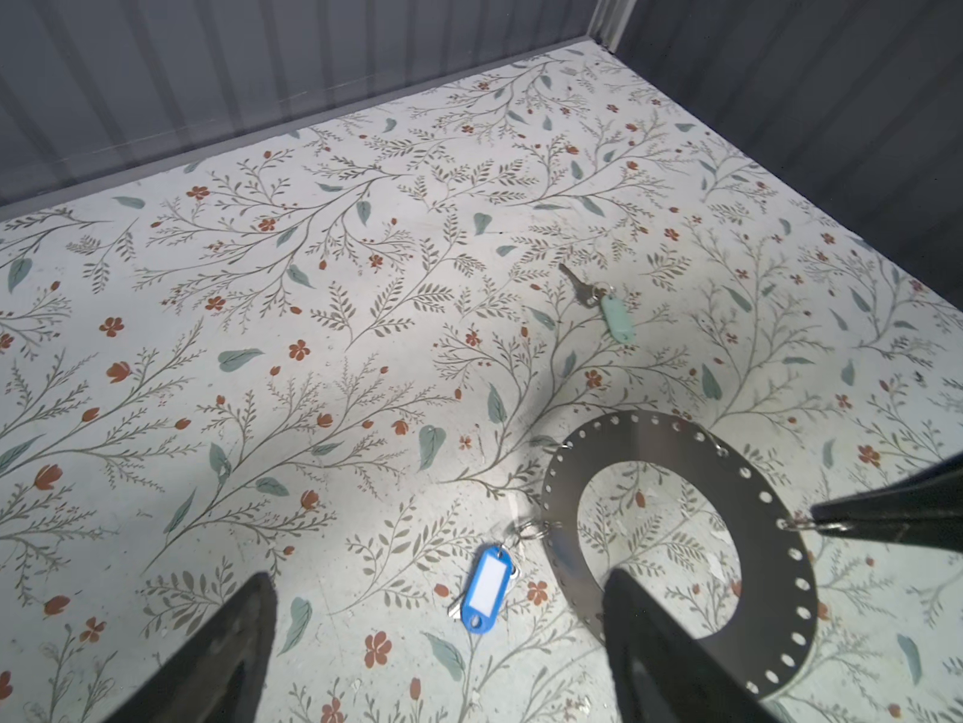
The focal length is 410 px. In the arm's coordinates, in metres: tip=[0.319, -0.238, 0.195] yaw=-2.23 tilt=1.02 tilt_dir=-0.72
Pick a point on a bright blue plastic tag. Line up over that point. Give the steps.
Bright blue plastic tag: at (487, 588)
Going straight down, the gripper lands at: (406, 616)
Error right in the image: about 0.049 m
Error up in the image: about 0.013 m
Image right, in the arm's axes = (cos(yaw), sin(yaw)) = (cos(-2.23), sin(-2.23)) = (-0.612, -0.790)
Image up, in the arm's axes = (-sin(yaw), cos(yaw)) = (0.790, -0.612)
Move = error right * image right + error up * image up = 0.049 * (-0.612, -0.790) + 0.013 * (0.790, -0.612) = (-0.020, -0.047) m
New position = tip + move = (0.319, -0.238) + (-0.020, -0.047) = (0.299, -0.285) m
Length of the move = sqrt((-0.020)^2 + (-0.047)^2) = 0.051 m
Lined up before the move (within 0.02 m)? 0.051 >= 0.02, so no
